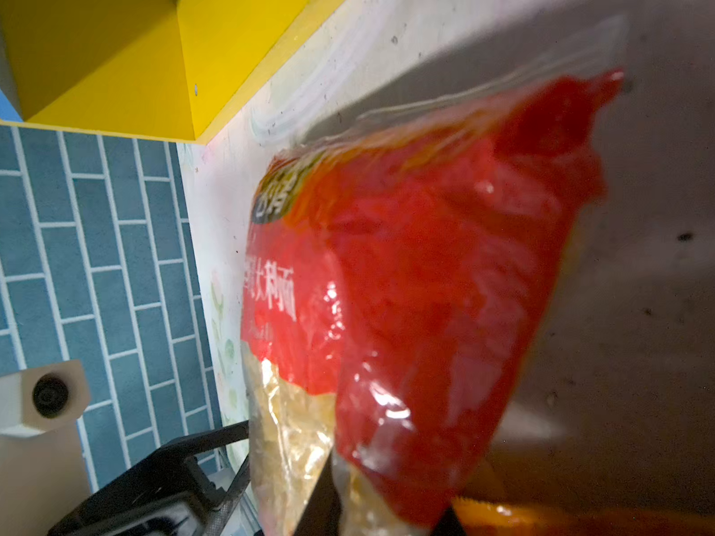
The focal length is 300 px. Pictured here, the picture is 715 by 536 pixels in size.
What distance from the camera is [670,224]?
64 millimetres

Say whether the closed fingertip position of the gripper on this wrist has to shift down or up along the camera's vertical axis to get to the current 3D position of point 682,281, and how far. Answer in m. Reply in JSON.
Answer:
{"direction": "up", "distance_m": 0.051}

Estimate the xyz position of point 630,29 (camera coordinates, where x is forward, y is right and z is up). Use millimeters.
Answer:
(66, 61, 50)

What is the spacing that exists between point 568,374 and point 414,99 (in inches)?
3.95

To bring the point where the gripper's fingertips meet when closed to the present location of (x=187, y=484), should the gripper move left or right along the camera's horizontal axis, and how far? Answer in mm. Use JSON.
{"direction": "left", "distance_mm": 102}

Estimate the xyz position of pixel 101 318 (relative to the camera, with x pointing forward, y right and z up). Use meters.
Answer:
(0.471, -0.381, -0.071)

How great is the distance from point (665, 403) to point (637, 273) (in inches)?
1.18

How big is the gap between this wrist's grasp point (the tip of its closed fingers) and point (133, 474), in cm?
15.9

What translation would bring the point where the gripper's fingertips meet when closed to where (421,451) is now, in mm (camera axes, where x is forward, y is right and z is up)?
(-27, 10, 16)

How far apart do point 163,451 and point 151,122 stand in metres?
0.272

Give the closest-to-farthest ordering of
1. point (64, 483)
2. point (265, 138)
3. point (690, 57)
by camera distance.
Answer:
1. point (690, 57)
2. point (64, 483)
3. point (265, 138)

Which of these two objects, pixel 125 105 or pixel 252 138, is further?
pixel 125 105

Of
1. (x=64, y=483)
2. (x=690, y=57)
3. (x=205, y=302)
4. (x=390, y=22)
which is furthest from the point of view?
(x=205, y=302)

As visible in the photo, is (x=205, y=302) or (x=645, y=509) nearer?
(x=645, y=509)

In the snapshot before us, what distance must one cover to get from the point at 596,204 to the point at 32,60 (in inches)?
14.79

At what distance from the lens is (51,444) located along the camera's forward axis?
15.6 centimetres

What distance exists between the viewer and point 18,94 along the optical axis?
248 mm

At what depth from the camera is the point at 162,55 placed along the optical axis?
0.968ft

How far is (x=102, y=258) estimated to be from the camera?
1.542 feet

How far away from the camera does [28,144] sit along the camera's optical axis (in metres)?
0.425

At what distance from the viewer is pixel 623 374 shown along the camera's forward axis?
2.89 inches

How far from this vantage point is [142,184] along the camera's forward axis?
1.639 feet

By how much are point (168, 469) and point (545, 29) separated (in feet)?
0.827

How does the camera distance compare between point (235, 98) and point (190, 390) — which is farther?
point (190, 390)

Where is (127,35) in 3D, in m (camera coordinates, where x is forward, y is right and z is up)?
(0.277, -0.196, 0.186)

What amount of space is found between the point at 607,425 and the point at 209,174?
15.17 inches

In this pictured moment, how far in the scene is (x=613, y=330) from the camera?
0.243 feet
